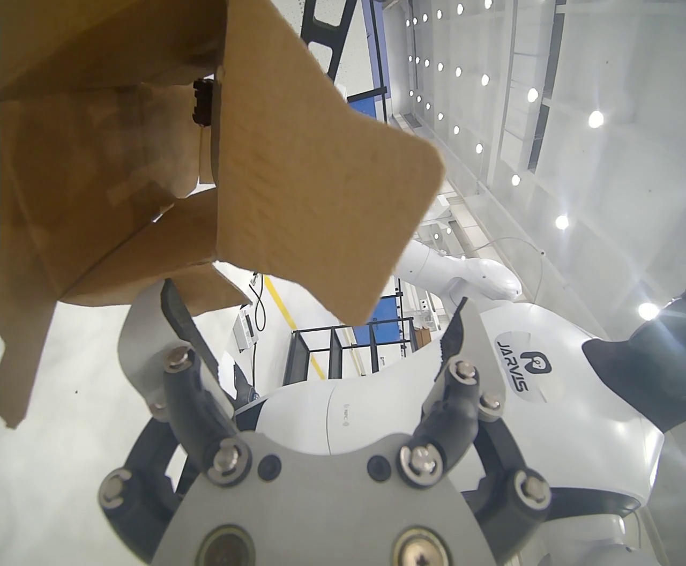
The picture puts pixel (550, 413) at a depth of 0.27m.
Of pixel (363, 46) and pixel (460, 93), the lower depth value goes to pixel (363, 46).
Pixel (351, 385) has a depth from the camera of 0.51m.
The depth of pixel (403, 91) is 5.95m.
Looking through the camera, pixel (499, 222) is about 4.67m away.
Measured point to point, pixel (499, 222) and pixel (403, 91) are 3.97m apart.
